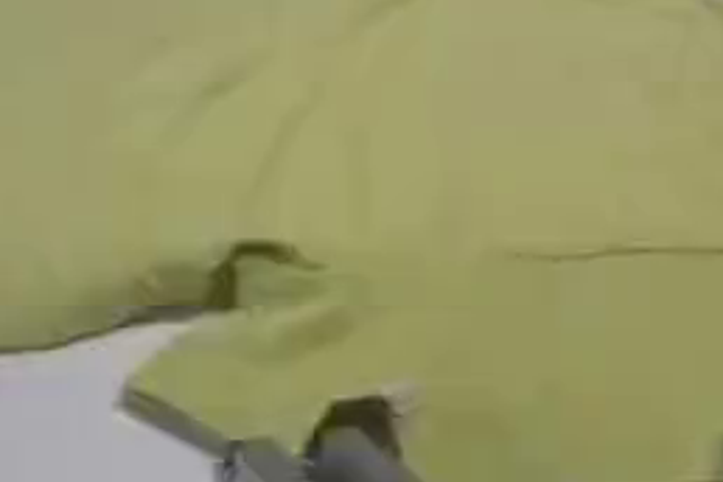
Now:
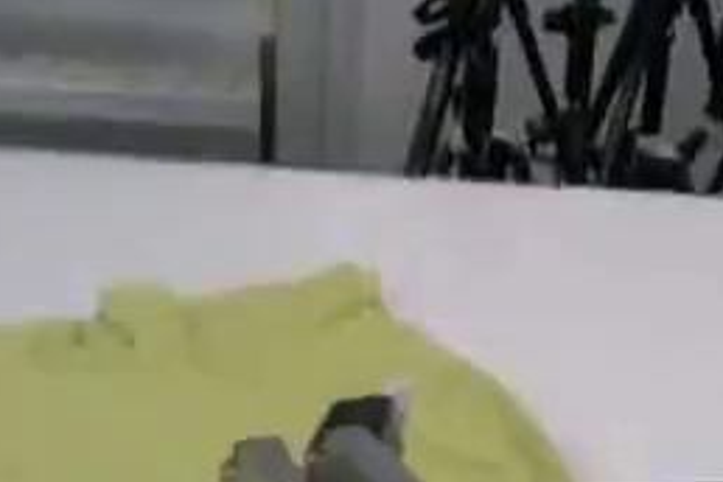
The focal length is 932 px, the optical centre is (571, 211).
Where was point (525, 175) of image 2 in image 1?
out of view
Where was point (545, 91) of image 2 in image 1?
out of view
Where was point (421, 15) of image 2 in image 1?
out of view
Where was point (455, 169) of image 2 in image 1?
out of view
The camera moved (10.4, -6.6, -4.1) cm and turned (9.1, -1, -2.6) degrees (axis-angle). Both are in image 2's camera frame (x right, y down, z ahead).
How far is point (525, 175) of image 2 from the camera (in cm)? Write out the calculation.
Same point in image 1: out of view, so can't triangulate
Depth ≈ 134.0 cm
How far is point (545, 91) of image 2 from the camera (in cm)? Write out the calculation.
Same point in image 1: out of view, so can't triangulate
Depth ≈ 137.1 cm
